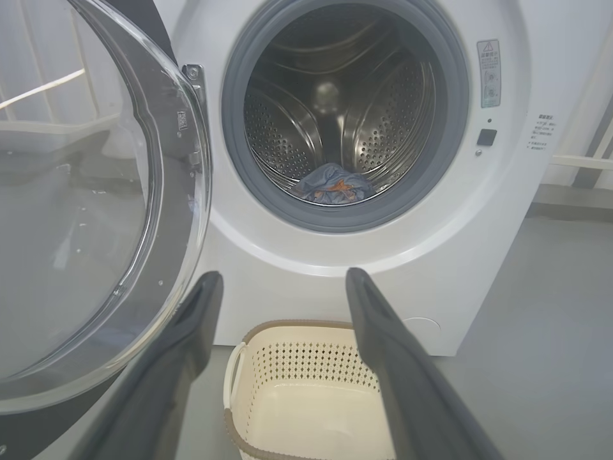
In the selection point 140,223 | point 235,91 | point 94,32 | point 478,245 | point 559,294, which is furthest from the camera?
point 559,294

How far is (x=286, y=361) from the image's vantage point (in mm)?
550

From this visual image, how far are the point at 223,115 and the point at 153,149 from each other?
0.132 meters

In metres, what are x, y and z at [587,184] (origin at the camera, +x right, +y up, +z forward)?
(1.205, 0.193, 1.336)

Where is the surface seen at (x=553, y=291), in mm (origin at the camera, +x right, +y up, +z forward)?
(672, -166, 860)

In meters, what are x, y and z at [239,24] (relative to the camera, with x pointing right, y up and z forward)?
(-0.076, 0.232, 0.339)

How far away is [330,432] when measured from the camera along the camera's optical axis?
504 millimetres

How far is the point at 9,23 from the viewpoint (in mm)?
154

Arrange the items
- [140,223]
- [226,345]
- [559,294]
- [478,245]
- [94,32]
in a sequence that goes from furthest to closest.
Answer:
[559,294], [226,345], [478,245], [140,223], [94,32]

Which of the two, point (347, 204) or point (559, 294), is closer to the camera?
point (347, 204)

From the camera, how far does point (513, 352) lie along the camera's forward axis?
664 millimetres

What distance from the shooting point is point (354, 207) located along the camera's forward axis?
1.621 ft

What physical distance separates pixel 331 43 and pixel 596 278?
1.009 metres

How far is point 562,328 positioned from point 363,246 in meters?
0.593

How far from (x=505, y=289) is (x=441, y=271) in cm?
47.4

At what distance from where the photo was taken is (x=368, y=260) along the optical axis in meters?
0.515

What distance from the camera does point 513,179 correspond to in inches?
16.88

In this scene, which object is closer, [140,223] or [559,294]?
[140,223]

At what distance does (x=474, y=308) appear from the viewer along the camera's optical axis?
0.552 m

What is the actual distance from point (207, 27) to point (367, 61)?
37.6 cm

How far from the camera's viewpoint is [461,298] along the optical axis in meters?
0.539

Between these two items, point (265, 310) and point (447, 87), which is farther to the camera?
point (265, 310)

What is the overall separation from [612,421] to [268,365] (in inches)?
23.91
